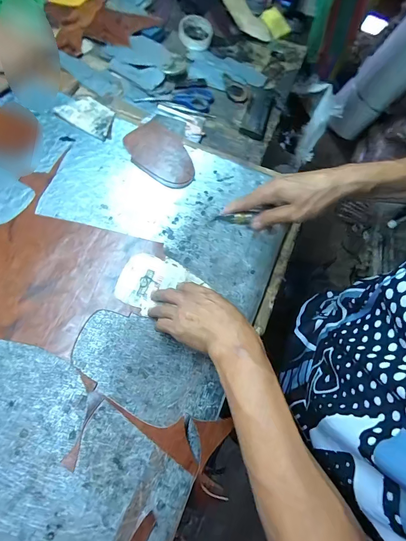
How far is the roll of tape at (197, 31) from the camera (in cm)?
76.9
